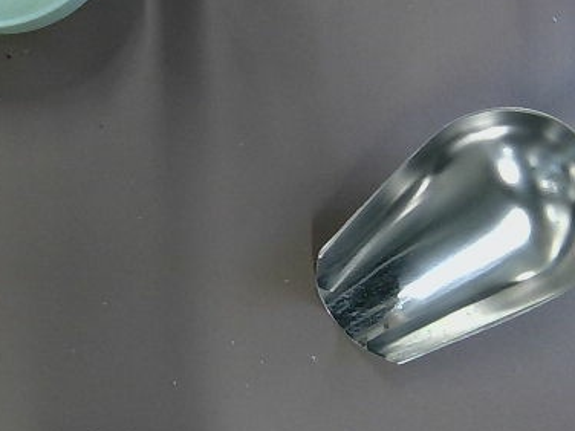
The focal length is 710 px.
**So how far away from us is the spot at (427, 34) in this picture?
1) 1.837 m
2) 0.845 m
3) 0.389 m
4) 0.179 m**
3)

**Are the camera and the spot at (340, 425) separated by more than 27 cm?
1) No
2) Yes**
2)

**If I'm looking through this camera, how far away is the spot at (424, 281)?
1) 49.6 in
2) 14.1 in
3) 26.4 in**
2)

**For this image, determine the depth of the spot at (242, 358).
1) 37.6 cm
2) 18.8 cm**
1)

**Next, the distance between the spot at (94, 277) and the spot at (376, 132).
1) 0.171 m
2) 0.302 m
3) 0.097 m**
1)

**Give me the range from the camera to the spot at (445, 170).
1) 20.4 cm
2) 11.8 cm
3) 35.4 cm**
3)

